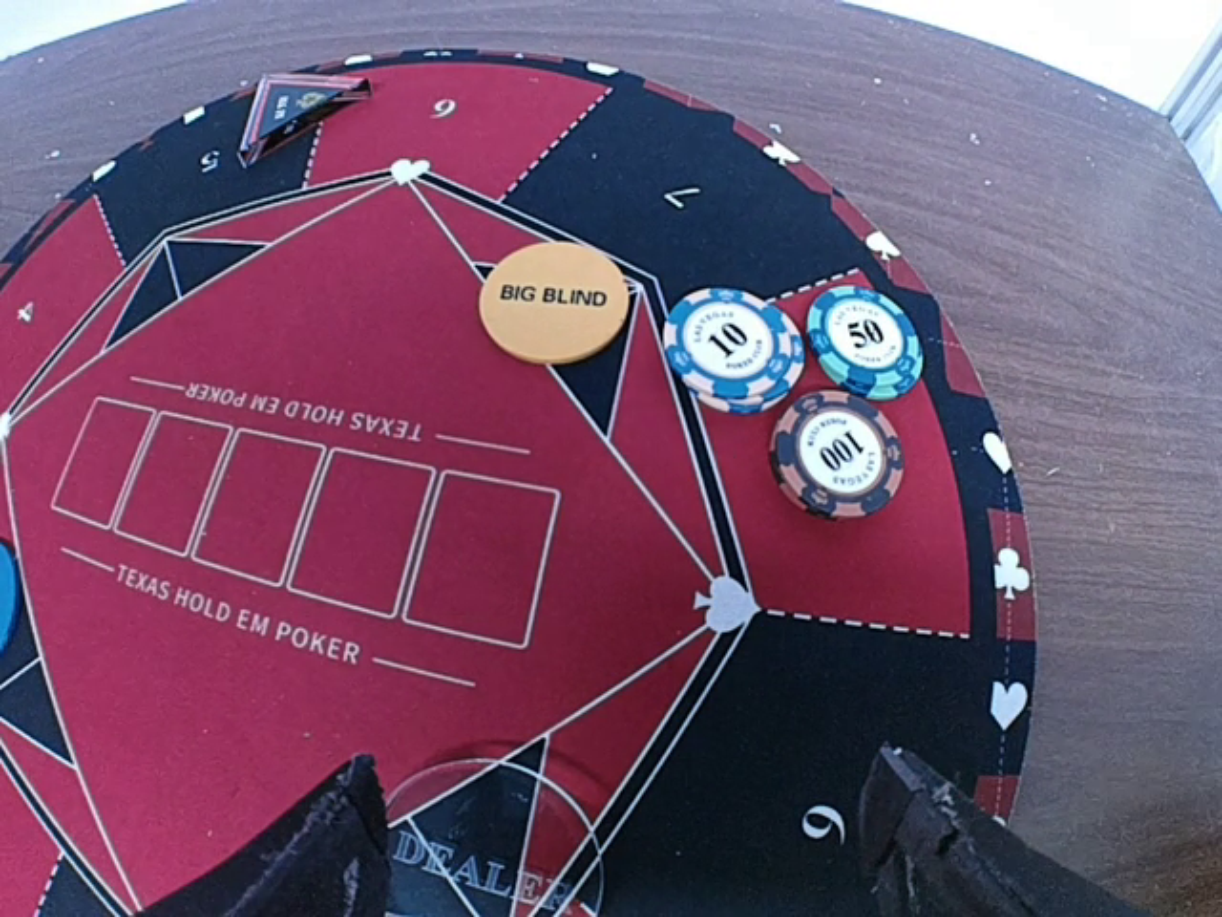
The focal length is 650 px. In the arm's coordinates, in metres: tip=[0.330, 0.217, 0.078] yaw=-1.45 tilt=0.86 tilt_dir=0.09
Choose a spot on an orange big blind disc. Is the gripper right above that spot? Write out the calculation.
Orange big blind disc: pixel (554, 300)
Spot straight below the gripper: (624, 779)
Gap right in the picture ≈ -0.020 m
Gap up in the picture ≈ 0.142 m
Picture right, in the arm's axes = (cos(yaw), sin(yaw)) = (cos(-1.45), sin(-1.45)) = (0.121, -0.993)
Picture up, in the arm's axes = (-sin(yaw), cos(yaw)) = (0.993, 0.121)
Move = gap right * picture right + gap up * picture up = -0.020 * (0.121, -0.993) + 0.142 * (0.993, 0.121) = (0.139, 0.037) m
New position = tip + move = (0.330, 0.217) + (0.139, 0.037) = (0.469, 0.254) m
Length of the move = sqrt(0.139^2 + 0.037^2) = 0.144 m
Lined up (within 0.02 m)? 0.144 >= 0.02, so no
